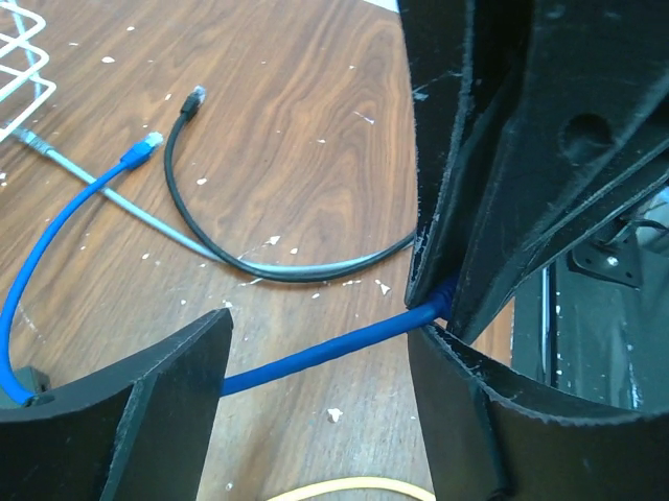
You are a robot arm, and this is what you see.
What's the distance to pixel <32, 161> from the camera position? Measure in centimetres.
32.5 centimetres
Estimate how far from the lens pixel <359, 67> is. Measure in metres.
0.468 metres
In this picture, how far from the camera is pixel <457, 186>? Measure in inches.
3.8 inches
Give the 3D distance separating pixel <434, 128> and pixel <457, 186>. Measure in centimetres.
1.4 centimetres
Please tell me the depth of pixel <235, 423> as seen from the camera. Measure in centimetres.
25.8 centimetres
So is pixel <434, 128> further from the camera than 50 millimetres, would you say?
yes
